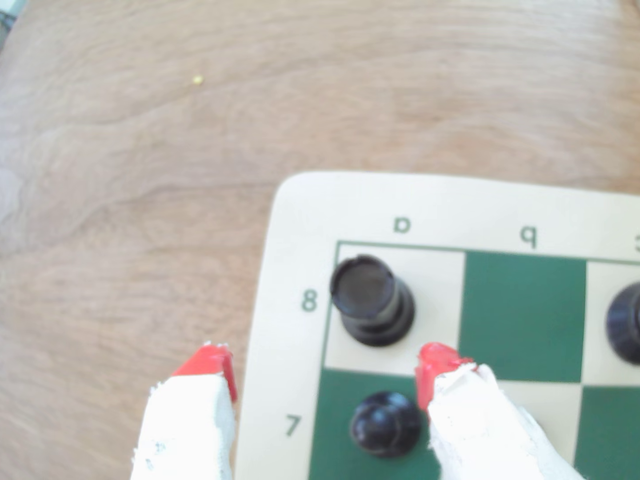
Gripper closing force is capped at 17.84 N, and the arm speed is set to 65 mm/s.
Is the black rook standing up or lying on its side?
Standing upright
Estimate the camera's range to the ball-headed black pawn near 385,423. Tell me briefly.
It's 126 mm away.
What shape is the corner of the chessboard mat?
Rounded
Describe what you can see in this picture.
Your white, red-tipped gripper fingers are over the corner of a green and white chessboard with black chess pieces on it, lying on a wooden surface.
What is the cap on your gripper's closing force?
The gripper closing force is capped at 17.84 N.
